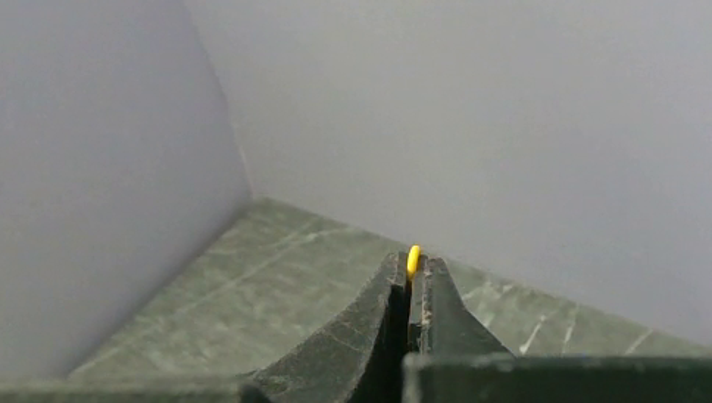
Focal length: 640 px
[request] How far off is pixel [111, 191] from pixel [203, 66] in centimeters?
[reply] 21.5 cm
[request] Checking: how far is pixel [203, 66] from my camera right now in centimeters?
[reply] 93.9 cm
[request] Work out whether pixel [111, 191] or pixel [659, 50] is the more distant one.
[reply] pixel [111, 191]
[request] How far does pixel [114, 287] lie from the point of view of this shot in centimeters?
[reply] 91.8 cm
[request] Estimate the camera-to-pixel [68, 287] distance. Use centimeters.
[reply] 86.3 cm
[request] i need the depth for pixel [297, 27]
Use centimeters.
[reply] 78.7 cm
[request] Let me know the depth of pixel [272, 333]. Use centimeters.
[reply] 84.4 cm
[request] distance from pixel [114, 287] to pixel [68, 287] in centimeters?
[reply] 6.6 cm
